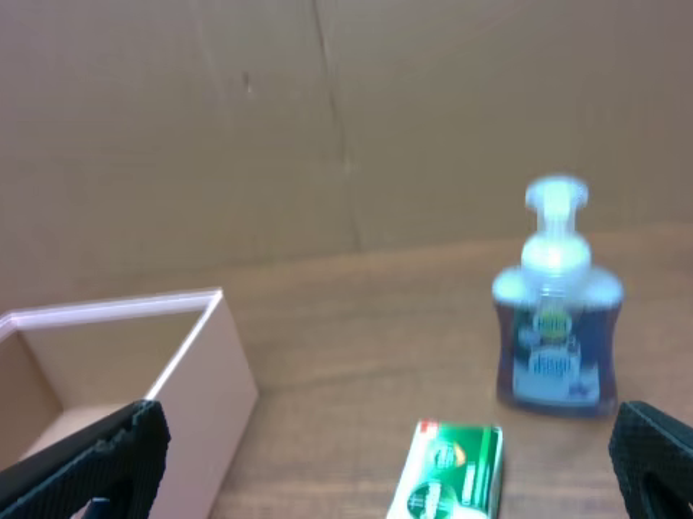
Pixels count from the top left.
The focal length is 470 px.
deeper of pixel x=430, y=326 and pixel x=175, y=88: Pixel x=175, y=88.
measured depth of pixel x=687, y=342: 36.1 centimetres.
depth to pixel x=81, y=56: 58.7 centimetres.
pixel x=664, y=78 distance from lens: 48.5 centimetres.
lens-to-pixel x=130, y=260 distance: 70.9 centimetres.
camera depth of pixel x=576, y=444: 29.9 centimetres.
